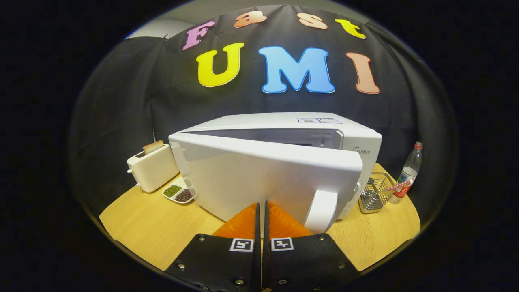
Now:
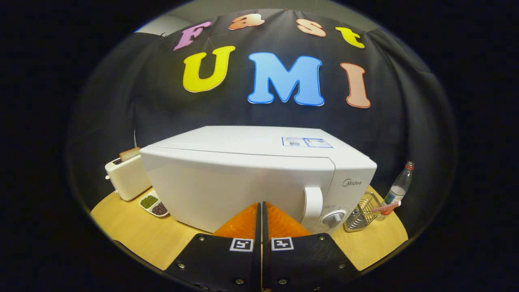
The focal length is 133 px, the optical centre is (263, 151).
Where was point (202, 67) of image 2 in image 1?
[215, 64]
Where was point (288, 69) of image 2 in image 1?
[297, 61]
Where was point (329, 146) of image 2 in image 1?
[338, 122]
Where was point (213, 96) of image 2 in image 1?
[229, 90]
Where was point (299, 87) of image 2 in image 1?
[310, 76]
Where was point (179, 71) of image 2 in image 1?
[192, 69]
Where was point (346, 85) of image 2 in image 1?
[353, 73]
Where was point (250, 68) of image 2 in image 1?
[262, 61]
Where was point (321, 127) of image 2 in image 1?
[334, 112]
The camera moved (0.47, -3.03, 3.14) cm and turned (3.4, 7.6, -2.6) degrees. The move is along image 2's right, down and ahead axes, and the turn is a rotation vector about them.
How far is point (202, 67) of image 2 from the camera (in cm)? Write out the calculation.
In image 1: (215, 64)
Lens distortion: too large to triangulate
Depth ≈ 51.3 cm
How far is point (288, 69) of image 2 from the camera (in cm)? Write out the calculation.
In image 1: (297, 61)
Lens distortion: too large to triangulate
Depth ≈ 49.5 cm
